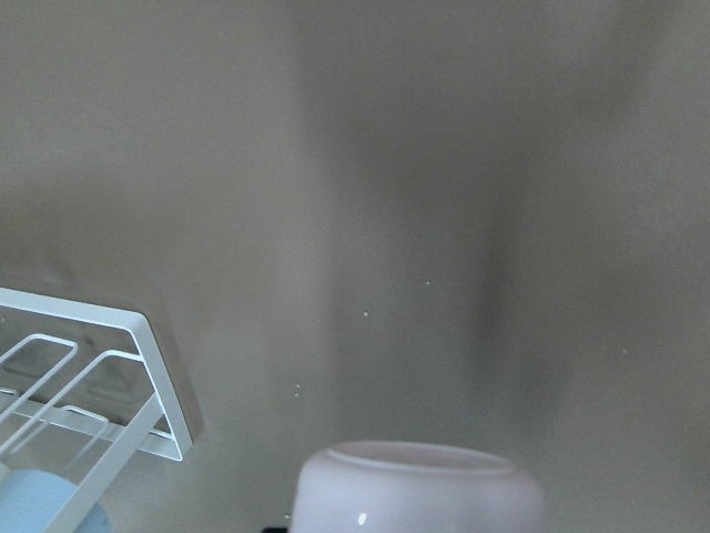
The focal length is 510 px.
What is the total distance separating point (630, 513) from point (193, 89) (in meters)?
0.311

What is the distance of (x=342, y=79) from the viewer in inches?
7.59

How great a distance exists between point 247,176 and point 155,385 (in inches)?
6.84

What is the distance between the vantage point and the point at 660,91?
163mm

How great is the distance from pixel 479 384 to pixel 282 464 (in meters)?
0.174

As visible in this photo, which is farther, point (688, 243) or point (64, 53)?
point (64, 53)

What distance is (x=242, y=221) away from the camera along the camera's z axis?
0.812 ft

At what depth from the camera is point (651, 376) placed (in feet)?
0.743

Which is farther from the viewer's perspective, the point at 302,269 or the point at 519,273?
the point at 302,269

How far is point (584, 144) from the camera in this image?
0.180 meters

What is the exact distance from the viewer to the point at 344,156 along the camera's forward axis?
0.691ft

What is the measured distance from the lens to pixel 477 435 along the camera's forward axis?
0.928 feet

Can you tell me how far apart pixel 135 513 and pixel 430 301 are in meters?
0.426

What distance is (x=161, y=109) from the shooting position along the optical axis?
0.225 m

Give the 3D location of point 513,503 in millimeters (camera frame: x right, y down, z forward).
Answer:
(31, 47, 100)

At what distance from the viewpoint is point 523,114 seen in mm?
180

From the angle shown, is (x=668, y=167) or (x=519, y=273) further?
(x=519, y=273)

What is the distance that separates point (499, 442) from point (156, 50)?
0.835 ft

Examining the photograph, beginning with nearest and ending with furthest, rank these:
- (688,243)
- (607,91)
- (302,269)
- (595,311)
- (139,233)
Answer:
(607,91), (688,243), (595,311), (302,269), (139,233)

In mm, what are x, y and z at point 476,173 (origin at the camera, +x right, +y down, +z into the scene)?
(46, -35, 198)

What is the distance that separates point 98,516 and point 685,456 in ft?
1.081

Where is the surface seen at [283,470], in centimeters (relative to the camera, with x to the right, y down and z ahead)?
(-5.2, 14.7, 36.7)

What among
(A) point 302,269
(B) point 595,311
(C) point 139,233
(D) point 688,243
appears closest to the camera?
(D) point 688,243
